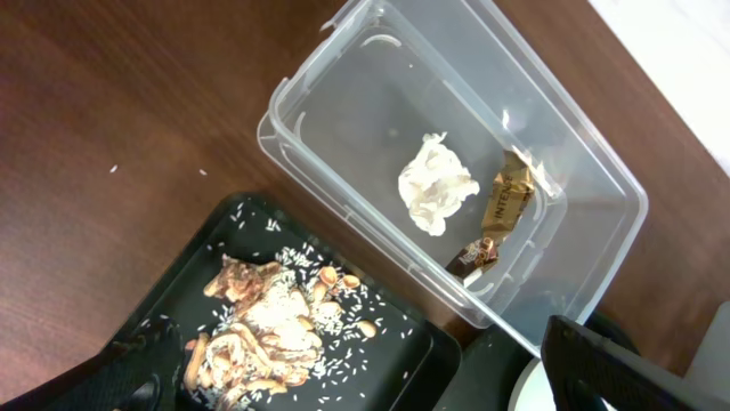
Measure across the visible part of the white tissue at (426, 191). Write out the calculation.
True size ≈ 7.0 cm
Edges: (409, 213), (457, 156)
Size in the image = √((457 - 409)² + (213 - 156)²) = 75 px
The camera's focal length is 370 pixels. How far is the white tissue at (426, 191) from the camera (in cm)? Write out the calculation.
Distance from the camera = focal length × true size / size in the image = 370 × 7.0 / 75 = 34.5 cm
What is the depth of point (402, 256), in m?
0.38
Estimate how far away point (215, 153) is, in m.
0.32
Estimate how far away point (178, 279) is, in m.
0.31
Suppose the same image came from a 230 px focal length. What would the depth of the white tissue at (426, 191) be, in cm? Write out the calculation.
Distance from the camera = focal length × true size / size in the image = 230 × 7.0 / 75 = 21.5 cm
